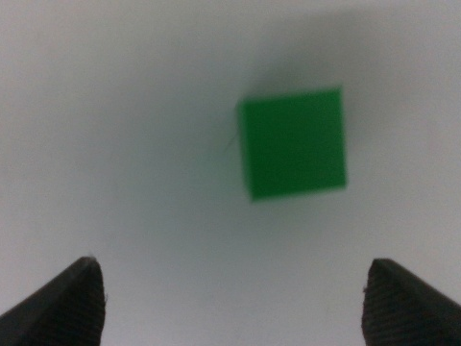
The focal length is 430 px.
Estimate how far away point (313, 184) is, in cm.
21.4
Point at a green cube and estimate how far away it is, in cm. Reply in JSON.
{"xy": [293, 142], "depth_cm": 21.1}
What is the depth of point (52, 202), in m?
0.264
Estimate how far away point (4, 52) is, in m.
0.254
